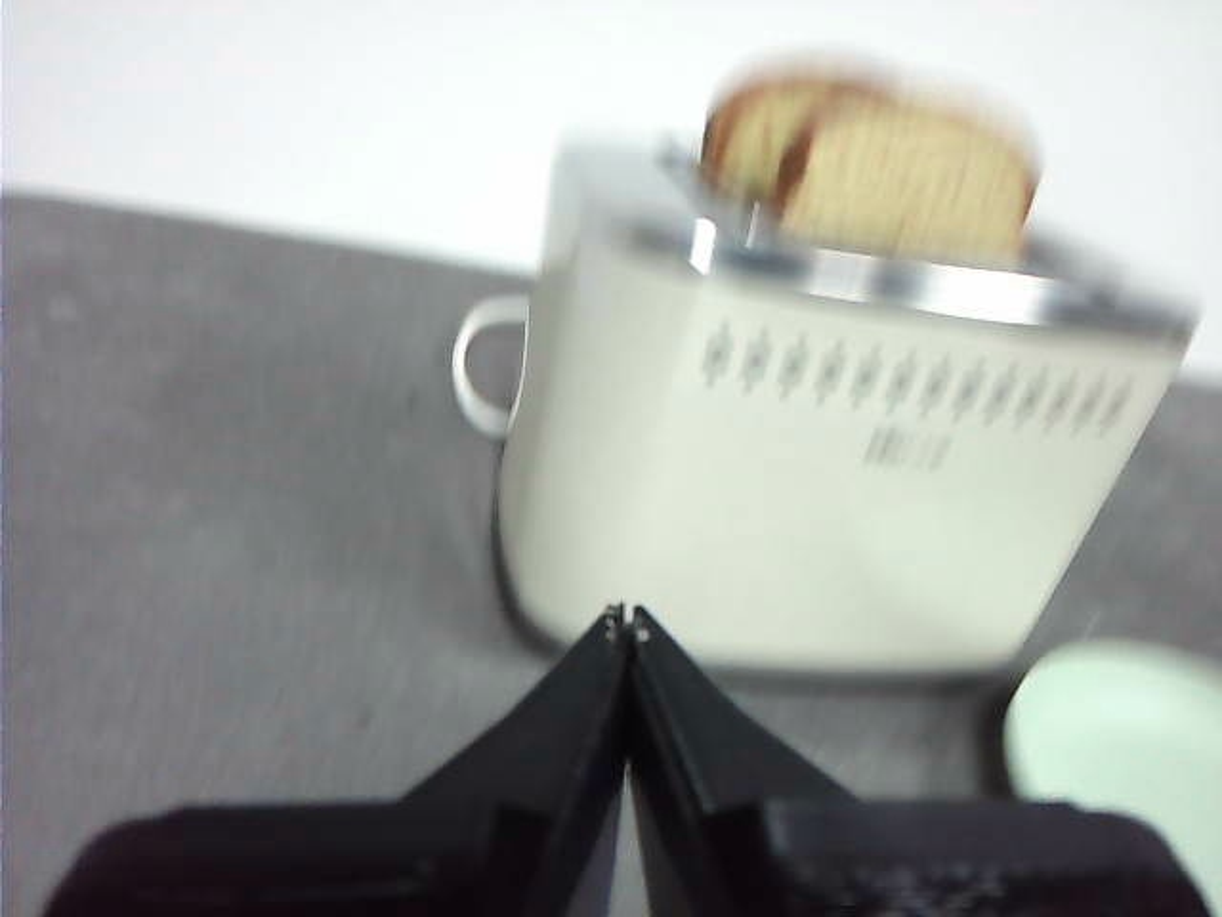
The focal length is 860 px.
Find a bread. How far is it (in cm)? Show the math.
Location: (896, 174)
Edge pixels: (783, 159), (1032, 198)
Size in pixels = √((1032 - 783)² + (198 - 159)²) = 252 px
Real size ≈ 9.6 cm
Distance = focal length · real size / size in pixels = 860 · 9.6 / 252 = 32.8 cm
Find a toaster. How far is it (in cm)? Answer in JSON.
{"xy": [820, 478], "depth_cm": 31.4}
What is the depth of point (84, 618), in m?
0.34
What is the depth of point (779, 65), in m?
0.74
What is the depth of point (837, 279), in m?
0.28
